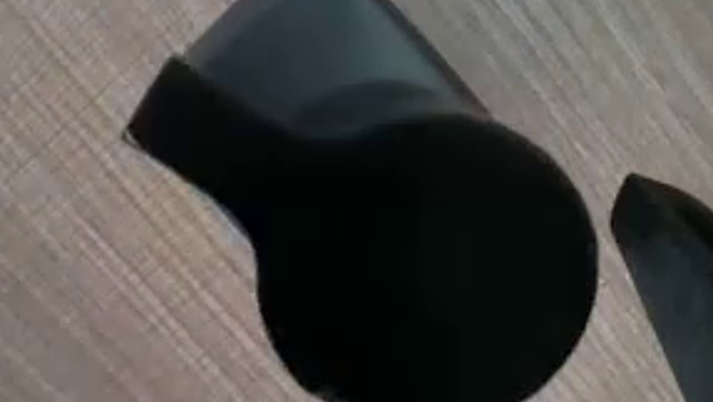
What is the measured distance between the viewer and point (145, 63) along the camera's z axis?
0.648ft

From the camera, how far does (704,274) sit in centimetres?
10.9

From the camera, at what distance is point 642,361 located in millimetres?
231

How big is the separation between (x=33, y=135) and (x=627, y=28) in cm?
14.9

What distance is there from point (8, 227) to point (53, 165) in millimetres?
21

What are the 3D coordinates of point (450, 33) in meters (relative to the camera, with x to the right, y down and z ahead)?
(0.022, -0.040, 0.205)

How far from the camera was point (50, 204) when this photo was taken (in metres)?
0.202

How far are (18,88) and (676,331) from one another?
0.156m

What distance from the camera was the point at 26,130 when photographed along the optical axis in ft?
0.647

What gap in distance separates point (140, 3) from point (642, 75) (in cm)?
12.4

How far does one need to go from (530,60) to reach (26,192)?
0.131 m

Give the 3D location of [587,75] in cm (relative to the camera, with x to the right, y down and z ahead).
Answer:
(5.5, -3.0, 21.2)

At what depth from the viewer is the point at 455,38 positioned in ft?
0.675

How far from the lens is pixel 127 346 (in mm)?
214

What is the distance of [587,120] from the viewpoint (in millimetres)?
214

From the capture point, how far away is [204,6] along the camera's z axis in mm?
196

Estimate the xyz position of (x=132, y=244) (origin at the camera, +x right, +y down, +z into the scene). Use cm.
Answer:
(-5.9, 1.1, 20.7)
